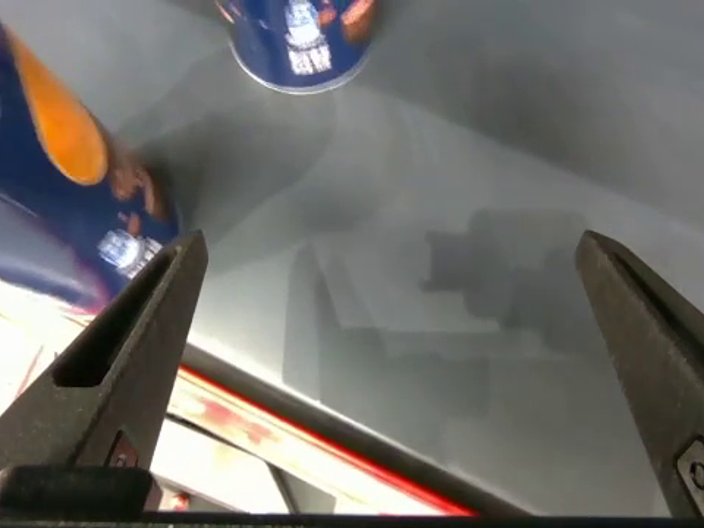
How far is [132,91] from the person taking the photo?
0.220 meters

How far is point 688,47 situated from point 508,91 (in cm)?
9.4

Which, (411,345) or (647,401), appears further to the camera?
(411,345)

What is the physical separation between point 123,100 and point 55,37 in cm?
5.5

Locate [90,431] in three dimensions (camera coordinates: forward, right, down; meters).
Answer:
(0.070, -0.038, 0.025)

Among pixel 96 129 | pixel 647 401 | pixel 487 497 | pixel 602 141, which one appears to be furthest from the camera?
pixel 602 141

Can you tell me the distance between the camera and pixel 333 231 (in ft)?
0.654

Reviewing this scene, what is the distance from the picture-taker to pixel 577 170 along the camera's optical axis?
0.210m

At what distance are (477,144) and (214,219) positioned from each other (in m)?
0.118

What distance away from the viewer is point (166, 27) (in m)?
0.230

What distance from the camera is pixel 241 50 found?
20.5 cm

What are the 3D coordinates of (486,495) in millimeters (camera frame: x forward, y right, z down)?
(175, 48, 84)

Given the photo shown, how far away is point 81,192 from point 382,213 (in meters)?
0.114

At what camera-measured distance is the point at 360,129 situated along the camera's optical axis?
0.695 ft

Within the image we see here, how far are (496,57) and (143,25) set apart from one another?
0.169 metres

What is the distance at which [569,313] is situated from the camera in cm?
19.3

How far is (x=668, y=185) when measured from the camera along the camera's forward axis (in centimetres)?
21.0

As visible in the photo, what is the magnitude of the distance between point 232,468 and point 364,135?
804mm

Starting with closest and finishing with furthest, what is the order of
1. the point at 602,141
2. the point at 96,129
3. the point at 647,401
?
1. the point at 647,401
2. the point at 96,129
3. the point at 602,141

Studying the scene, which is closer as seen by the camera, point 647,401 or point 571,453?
point 647,401

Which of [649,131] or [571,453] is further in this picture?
[649,131]

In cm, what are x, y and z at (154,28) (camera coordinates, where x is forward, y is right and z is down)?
(23.0, -9.5, -11.3)

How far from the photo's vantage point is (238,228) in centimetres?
19.9
